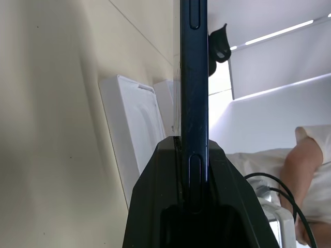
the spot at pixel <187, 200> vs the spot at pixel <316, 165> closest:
the spot at pixel <187, 200>
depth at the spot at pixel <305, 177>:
677 millimetres
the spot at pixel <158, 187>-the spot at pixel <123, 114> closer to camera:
the spot at pixel <158, 187>
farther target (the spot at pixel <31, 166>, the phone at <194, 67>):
the spot at pixel <31, 166>
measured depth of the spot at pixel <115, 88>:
198 millimetres
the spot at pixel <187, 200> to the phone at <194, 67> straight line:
42 millimetres
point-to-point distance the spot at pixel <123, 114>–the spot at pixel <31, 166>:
94 millimetres
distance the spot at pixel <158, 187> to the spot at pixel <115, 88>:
155 millimetres
